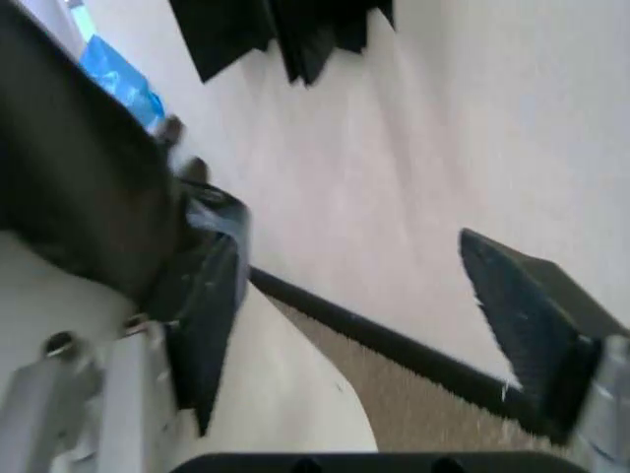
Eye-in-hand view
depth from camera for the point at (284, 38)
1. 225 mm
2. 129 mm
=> 1
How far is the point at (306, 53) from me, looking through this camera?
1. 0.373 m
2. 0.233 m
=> 2
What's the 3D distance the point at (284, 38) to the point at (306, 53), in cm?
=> 1.8 cm
